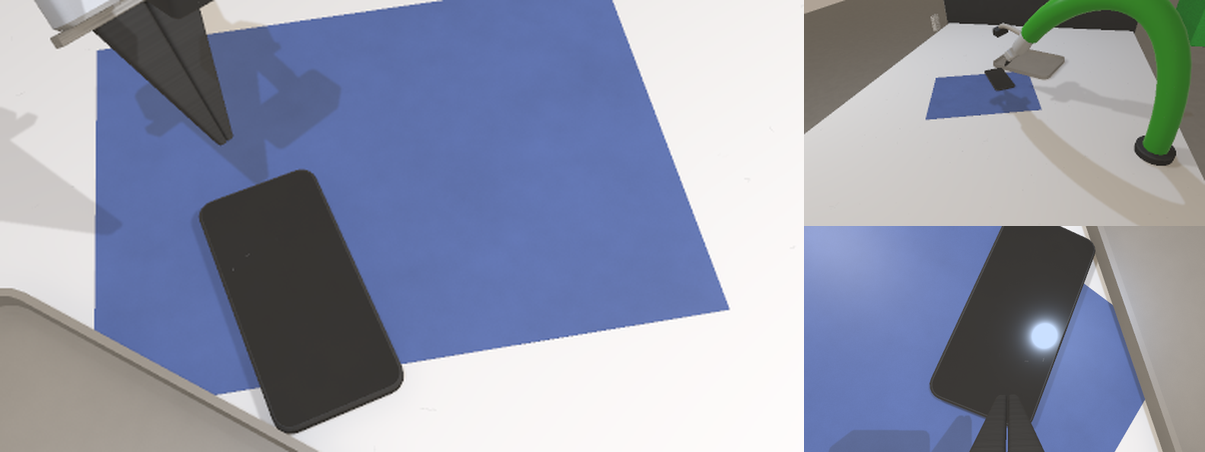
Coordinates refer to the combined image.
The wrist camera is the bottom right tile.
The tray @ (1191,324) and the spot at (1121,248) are 86 millimeters apart.
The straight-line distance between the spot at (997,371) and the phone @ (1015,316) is 43 millimeters.
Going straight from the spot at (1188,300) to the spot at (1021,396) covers 163 millimeters.
